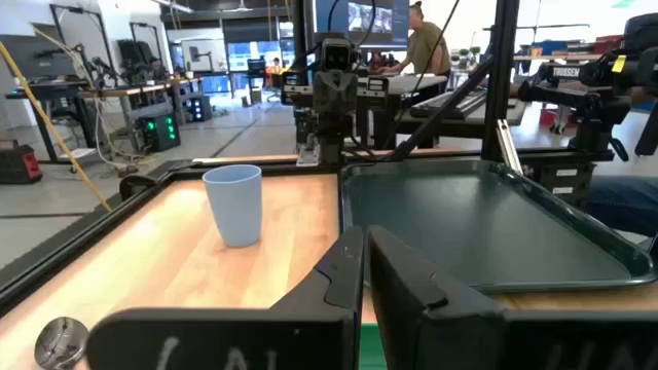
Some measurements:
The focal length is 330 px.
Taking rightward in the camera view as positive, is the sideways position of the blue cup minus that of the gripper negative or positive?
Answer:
negative
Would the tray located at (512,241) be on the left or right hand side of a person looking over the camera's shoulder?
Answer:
right
